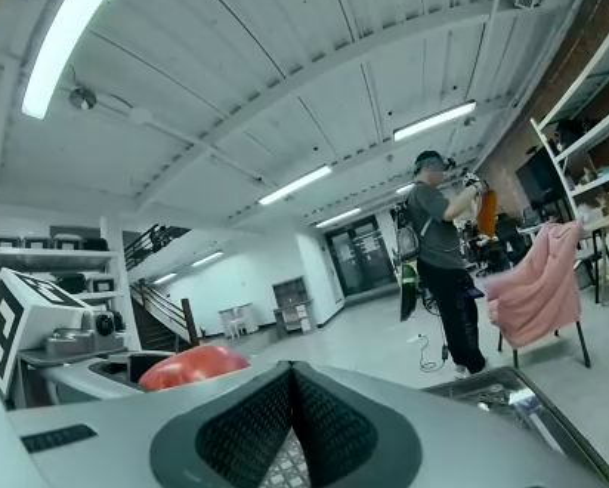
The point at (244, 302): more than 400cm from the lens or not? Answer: Yes.
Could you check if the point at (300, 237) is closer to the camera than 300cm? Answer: No.
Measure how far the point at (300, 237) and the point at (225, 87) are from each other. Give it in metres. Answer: 3.656
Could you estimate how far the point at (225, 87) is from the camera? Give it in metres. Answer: 1.836
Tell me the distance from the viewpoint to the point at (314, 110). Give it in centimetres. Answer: 250.7
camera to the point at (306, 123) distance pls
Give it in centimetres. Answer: 271.0
